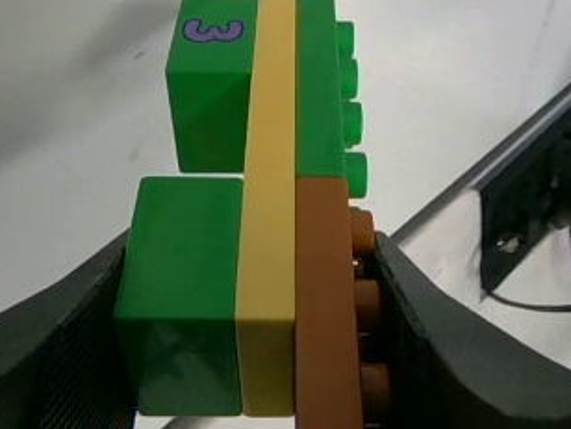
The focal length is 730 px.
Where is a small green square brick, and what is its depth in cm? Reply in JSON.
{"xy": [173, 311], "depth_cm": 10.8}
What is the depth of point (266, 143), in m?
0.134
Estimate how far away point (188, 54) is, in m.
0.158
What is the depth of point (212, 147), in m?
0.166
